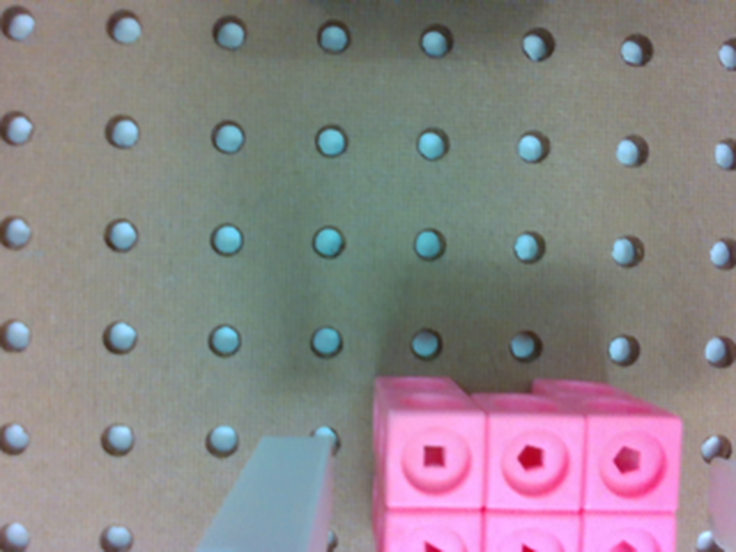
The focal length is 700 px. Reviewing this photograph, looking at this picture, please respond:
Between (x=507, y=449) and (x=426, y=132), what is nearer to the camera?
(x=507, y=449)

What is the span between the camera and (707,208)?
0.182m

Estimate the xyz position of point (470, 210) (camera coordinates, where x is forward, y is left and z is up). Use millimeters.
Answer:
(179, -25, 16)

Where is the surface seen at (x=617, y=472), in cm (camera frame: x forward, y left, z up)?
(14.2, -4.9, -3.9)

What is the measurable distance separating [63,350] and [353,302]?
7.2 centimetres

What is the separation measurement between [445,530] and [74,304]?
103 mm

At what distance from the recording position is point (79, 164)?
173mm

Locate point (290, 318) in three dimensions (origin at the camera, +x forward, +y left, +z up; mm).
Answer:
(177, 20, -11)

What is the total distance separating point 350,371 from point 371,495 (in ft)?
0.106

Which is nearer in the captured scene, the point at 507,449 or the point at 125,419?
the point at 507,449

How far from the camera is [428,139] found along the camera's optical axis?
0.588 ft

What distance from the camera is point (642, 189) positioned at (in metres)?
0.181

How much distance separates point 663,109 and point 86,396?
6.34 inches

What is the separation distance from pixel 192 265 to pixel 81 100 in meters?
0.048

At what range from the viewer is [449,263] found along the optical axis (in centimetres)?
17.9

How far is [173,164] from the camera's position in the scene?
0.174 metres

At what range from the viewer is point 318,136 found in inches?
6.96

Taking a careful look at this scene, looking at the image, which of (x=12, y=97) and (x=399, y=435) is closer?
(x=399, y=435)

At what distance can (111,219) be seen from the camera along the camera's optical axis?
17.4cm

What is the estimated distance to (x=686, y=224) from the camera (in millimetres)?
182
